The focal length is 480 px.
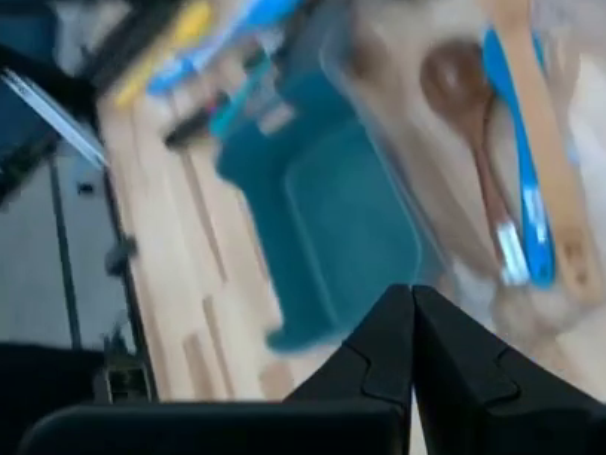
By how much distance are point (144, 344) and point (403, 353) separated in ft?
1.798

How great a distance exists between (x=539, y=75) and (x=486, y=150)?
3.43 inches

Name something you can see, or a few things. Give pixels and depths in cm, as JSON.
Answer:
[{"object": "blue spoon", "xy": [533, 220], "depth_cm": 31.3}]

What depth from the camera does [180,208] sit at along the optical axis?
57.6cm

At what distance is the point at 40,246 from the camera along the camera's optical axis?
245.0 centimetres

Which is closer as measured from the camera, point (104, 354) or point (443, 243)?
point (443, 243)

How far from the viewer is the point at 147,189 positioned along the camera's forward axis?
62.3 cm

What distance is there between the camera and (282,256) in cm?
42.7

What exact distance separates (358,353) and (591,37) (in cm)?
36.0

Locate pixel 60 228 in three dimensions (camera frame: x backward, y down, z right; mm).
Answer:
(-2367, 3, -1103)

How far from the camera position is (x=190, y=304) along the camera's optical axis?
53.5cm

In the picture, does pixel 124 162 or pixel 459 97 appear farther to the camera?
pixel 124 162

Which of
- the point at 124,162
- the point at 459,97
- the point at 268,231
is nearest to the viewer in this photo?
the point at 459,97

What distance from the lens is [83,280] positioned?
2.158 metres

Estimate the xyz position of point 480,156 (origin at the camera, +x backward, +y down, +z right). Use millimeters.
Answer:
(-357, -54, 137)

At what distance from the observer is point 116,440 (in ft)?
0.119

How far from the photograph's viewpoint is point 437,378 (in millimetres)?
74

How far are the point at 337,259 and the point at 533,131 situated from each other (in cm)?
20.0
